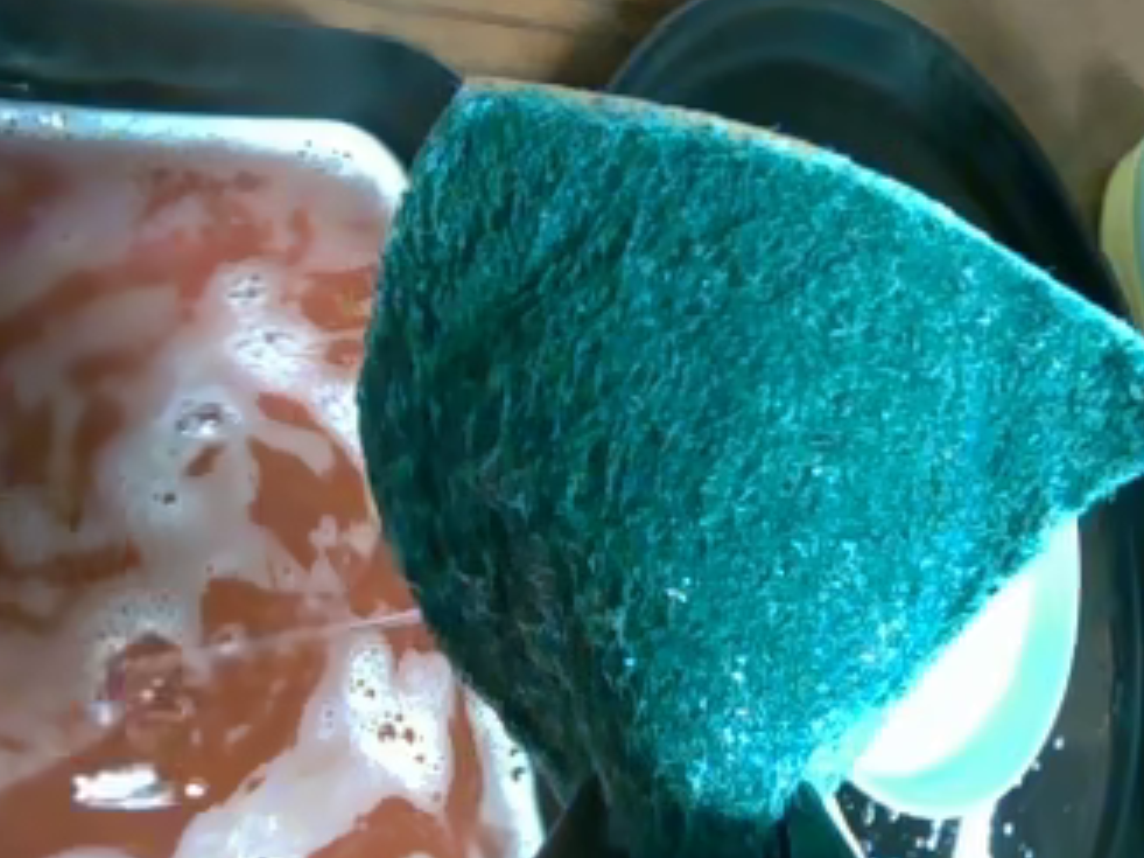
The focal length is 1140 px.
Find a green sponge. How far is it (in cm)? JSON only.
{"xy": [750, 414], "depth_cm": 8.8}
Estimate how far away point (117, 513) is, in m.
0.197
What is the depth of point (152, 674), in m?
0.196
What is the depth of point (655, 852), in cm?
8.2
